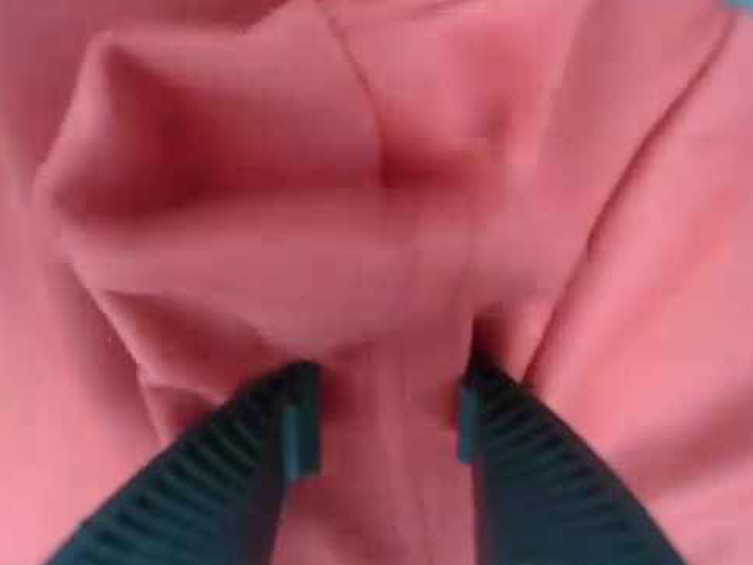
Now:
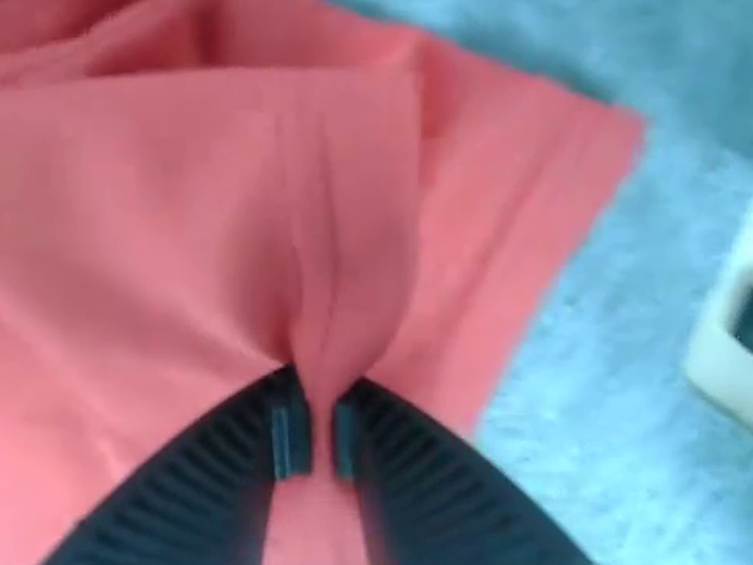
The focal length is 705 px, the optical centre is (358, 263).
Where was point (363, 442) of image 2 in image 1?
on the gripper
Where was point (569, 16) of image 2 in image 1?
out of view
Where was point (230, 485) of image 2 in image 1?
on the gripper
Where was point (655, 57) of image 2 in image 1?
out of view
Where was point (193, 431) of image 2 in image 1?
on the gripper
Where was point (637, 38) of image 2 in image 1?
out of view
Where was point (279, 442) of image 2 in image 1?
on the gripper
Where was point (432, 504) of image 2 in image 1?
on the gripper
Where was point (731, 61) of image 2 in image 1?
out of view
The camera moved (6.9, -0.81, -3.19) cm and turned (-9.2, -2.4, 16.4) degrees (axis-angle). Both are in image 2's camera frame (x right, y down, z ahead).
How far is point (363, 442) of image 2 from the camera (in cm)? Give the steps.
Same point in image 1: it moves with the camera, so can't triangulate
Depth by eye ≈ 11.4 cm
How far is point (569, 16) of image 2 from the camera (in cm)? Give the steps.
Same point in image 1: out of view, so can't triangulate
Depth by eye ≈ 14.0 cm
